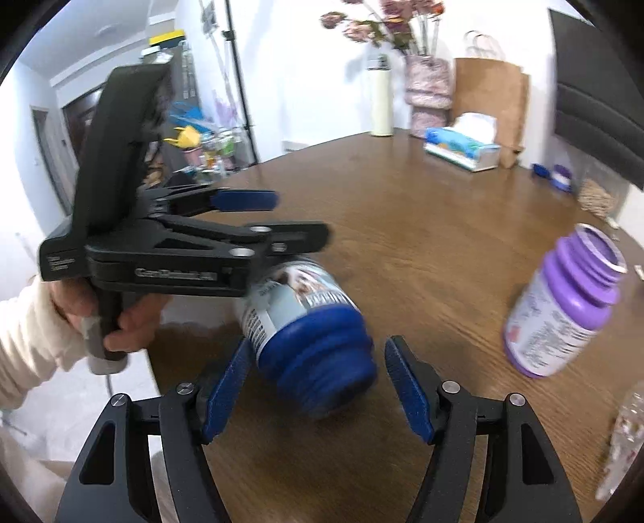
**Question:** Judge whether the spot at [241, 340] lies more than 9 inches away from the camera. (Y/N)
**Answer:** N

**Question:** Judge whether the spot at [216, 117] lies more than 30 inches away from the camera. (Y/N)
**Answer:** Y

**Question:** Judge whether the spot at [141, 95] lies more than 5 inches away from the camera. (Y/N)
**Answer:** N

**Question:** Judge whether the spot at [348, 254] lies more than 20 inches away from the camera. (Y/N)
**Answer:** N

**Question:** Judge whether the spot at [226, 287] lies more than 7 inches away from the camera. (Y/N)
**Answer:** N

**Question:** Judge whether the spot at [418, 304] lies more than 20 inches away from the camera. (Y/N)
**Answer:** N

